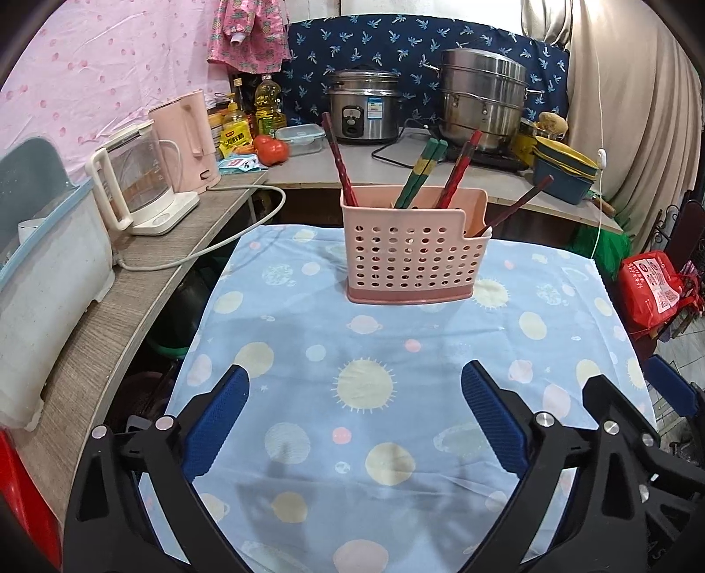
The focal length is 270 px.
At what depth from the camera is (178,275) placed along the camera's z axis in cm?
34.7

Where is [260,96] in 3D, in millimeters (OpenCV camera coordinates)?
(-320, -656, 731)

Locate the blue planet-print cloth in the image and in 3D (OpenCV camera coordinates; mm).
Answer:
[396,374], at (50, 101, 295)

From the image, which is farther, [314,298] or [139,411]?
[139,411]

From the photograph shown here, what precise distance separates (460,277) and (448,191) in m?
0.116

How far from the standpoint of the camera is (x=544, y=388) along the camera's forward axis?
0.841ft

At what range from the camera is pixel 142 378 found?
468 millimetres

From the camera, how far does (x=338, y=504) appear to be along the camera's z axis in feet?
0.633

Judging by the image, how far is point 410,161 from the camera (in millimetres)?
700

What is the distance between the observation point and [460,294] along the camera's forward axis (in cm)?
37.2

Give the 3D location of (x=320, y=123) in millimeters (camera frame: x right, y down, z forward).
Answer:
(-147, -734, 1066)

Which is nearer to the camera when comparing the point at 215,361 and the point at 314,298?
the point at 215,361

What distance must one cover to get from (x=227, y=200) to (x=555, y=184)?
0.851 m

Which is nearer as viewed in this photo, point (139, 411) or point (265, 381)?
point (265, 381)

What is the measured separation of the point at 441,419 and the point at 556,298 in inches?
11.67

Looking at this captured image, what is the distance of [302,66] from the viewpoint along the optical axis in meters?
0.838

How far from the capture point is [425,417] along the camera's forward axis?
255 mm

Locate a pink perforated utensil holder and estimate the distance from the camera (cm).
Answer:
(416,253), 31.5 cm

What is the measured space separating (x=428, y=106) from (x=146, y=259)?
1.135 meters
